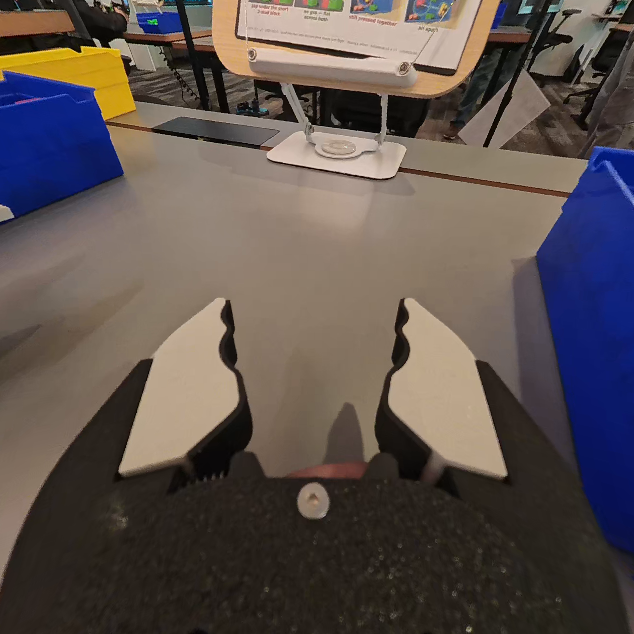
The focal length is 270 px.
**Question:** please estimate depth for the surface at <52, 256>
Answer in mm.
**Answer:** 285

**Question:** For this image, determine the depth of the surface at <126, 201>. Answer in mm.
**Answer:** 361

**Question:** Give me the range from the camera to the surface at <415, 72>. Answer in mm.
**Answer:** 304

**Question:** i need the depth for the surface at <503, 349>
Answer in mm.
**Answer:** 216

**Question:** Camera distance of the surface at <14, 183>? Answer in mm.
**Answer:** 319

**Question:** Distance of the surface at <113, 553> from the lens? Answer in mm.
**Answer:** 43

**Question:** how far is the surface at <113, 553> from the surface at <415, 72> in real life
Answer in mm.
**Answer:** 436

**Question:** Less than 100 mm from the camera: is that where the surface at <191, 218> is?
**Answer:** no

